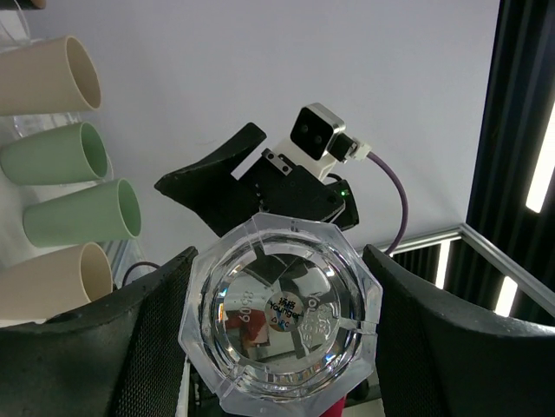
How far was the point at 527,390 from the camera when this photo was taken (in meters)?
0.050

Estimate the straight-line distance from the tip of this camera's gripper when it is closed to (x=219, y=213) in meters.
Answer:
0.183

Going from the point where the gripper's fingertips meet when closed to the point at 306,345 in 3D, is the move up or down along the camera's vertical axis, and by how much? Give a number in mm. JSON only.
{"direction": "down", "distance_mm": 29}

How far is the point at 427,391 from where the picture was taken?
7.8cm

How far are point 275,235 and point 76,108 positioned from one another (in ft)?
1.323

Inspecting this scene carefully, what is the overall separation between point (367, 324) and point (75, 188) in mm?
632

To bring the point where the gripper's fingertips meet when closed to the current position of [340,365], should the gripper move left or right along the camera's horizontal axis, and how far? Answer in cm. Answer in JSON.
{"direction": "right", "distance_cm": 2.2}

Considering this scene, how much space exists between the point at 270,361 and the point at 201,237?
2.640 feet

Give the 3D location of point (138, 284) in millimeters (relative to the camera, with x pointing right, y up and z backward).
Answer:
(-43, -22, -102)

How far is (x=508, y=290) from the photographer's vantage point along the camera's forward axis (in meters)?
2.639

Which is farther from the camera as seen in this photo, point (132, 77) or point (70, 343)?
point (132, 77)

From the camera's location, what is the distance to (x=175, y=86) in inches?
27.49

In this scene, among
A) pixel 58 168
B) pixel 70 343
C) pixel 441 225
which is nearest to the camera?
pixel 70 343

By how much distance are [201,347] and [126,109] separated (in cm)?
70.5

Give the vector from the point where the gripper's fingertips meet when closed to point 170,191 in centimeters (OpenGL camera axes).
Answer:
(-8.7, 3.3, -11.8)

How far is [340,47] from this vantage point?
28.28 inches

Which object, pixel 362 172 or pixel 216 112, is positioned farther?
pixel 362 172

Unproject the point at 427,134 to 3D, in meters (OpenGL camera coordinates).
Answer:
(0.369, 0.193, -0.864)

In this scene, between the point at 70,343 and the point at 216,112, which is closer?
the point at 70,343

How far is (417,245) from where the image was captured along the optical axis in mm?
1051

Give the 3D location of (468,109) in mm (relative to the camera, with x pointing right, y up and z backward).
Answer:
(471, 252, -851)

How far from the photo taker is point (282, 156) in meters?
0.338

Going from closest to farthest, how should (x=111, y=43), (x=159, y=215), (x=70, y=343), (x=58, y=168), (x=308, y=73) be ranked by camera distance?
(x=70, y=343) < (x=58, y=168) < (x=111, y=43) < (x=308, y=73) < (x=159, y=215)

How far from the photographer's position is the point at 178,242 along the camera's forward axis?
0.892 m

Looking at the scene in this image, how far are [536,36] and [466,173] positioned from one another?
1638 mm

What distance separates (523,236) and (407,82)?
2.219 meters

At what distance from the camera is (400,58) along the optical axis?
753mm
